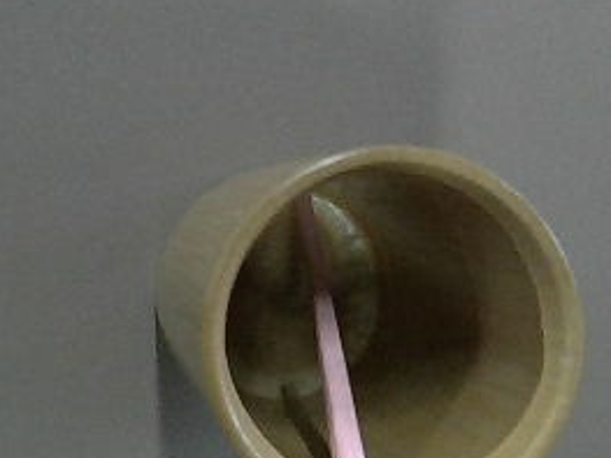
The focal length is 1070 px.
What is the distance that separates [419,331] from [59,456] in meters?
0.123

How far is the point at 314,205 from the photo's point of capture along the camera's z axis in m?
0.351

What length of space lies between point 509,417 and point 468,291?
0.155 feet

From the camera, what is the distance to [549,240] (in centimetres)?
24.3

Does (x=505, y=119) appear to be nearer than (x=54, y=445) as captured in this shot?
No

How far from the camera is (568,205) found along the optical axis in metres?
0.381

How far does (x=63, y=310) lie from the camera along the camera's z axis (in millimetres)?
343

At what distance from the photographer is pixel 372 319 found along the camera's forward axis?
0.355 m

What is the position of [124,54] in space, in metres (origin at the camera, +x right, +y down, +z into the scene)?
(-0.059, -0.057, 0.345)

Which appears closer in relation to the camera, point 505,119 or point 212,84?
point 212,84

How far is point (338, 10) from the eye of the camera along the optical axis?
0.361 m

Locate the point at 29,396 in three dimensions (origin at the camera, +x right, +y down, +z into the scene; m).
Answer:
(-0.089, 0.054, 0.341)

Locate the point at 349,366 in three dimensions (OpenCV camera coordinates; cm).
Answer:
(1.4, 4.4, 35.3)

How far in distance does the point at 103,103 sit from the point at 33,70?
0.081 feet

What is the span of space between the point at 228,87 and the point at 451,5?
0.081m

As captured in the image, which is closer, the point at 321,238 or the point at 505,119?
the point at 321,238

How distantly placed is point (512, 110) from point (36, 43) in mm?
161

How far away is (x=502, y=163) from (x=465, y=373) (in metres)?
0.113

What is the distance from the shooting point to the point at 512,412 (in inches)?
9.85

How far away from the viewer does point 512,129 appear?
37.6cm

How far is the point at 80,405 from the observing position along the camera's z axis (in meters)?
0.344
